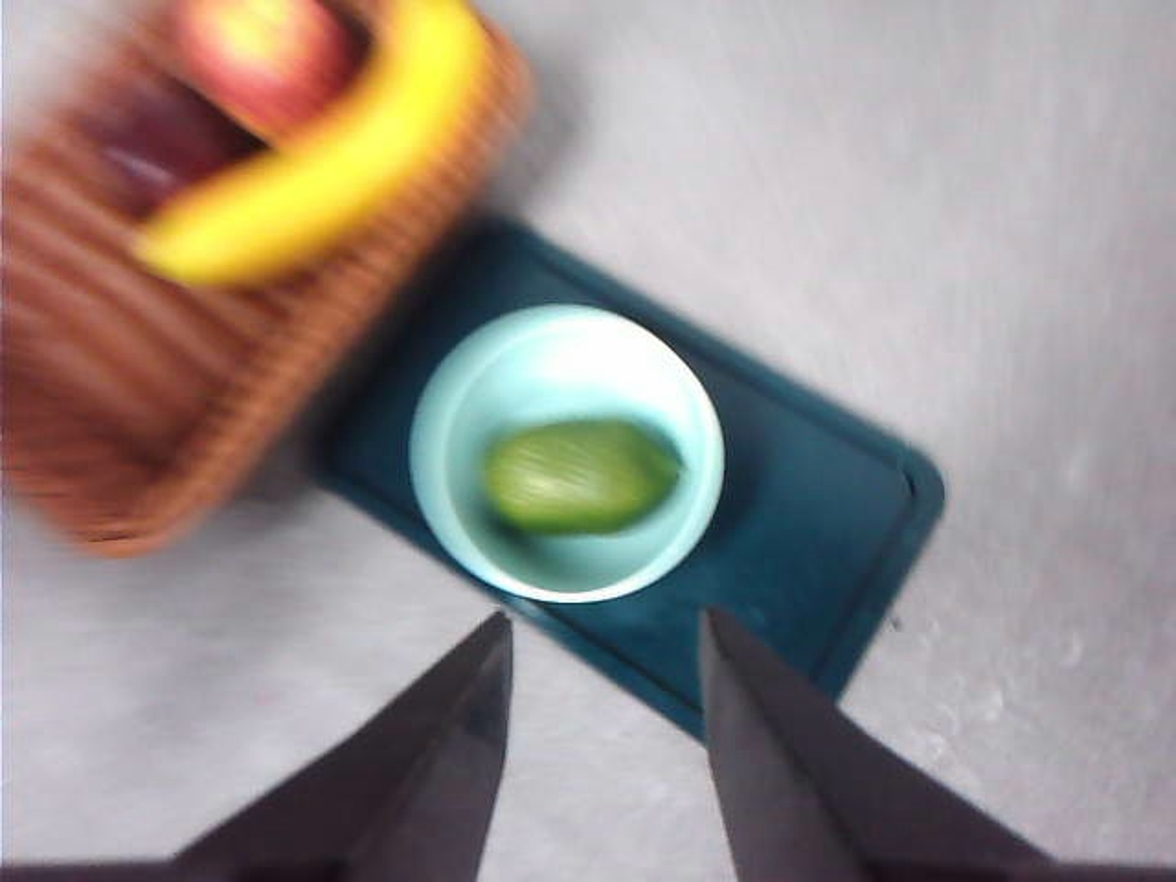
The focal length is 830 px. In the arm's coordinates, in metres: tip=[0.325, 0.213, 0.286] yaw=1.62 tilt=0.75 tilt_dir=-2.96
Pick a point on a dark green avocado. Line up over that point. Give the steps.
Dark green avocado: pixel (583, 474)
Where the gripper would land: (671, 717)
Error right in the image ≈ -0.031 m
Error up in the image ≈ 0.091 m
Image right, in the arm's axes = (cos(yaw), sin(yaw)) = (cos(1.62), sin(1.62)) = (-0.049, 0.999)
Image up, in the arm's axes = (-sin(yaw), cos(yaw)) = (-0.999, -0.049)
Move = error right · image right + error up · image up = -0.031 · (-0.049, 0.999) + 0.091 · (-0.999, -0.049) = (-0.089, -0.035) m
Goal = tip + move = (0.325, 0.213) + (-0.089, -0.035) = (0.236, 0.178) m
Distance to move = √((-0.089)² + (-0.035)²) = 0.096 m
Lined up before moving (within 0.02 m)? 0.096 ≥ 0.02, so no
